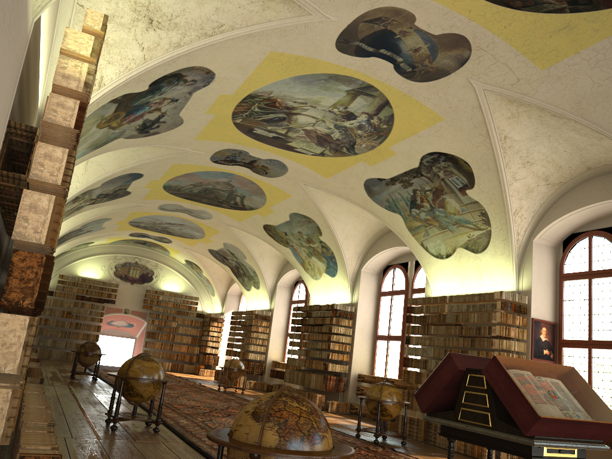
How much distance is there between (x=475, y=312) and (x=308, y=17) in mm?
8552

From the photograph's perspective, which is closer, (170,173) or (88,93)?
(88,93)

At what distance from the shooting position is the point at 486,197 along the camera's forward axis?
13.0 m

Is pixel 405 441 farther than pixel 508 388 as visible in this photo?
Yes

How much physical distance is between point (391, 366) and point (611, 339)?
26.9ft

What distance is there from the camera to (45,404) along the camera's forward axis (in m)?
7.91

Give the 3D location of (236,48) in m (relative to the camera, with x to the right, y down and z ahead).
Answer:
(-1.24, -3.45, 9.51)

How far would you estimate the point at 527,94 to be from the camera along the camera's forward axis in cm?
1010

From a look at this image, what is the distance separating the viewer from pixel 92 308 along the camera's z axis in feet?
103

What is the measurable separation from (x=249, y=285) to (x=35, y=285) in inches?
960

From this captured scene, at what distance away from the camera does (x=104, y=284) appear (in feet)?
105

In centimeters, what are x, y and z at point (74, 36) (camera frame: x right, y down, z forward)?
(-224, -197, 512)

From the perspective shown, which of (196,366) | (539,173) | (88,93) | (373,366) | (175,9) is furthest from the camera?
(196,366)

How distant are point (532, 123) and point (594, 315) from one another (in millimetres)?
4831

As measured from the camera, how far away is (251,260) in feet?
87.5

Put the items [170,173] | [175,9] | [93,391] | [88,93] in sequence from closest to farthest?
[88,93] → [175,9] → [93,391] → [170,173]

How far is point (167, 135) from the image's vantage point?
13.8m

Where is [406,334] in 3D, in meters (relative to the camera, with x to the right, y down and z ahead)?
(3.48, 3.30, 18.40)

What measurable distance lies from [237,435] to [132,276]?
102 ft

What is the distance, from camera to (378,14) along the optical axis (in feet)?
29.2

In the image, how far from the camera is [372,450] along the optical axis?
36.0 ft

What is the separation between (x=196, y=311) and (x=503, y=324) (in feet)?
81.9
